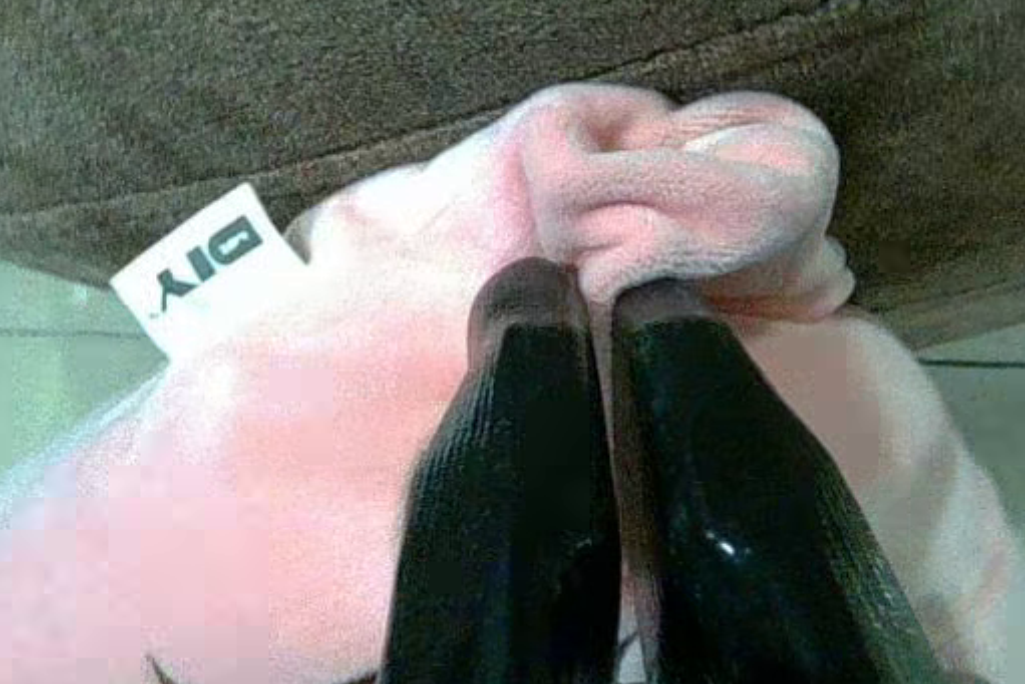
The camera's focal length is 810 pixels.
Question: If you stretched a string from the white tag seen at 225,265 straight to the pink fabric seen at 211,530, how long would it be?
Answer: 0.039m

Question: Determine the physical width of the white tag.
Answer: 0.026m

